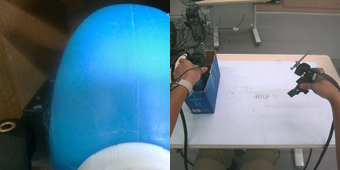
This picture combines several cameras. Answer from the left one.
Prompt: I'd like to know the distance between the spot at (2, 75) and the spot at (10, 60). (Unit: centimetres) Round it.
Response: 1 cm

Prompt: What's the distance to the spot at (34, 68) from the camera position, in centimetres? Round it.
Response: 12 cm

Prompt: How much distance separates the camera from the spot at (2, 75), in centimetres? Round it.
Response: 9 cm

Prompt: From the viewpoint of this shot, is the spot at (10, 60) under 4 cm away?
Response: No

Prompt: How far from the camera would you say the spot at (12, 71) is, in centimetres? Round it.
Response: 10 cm

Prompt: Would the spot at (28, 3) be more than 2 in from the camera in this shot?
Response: Yes

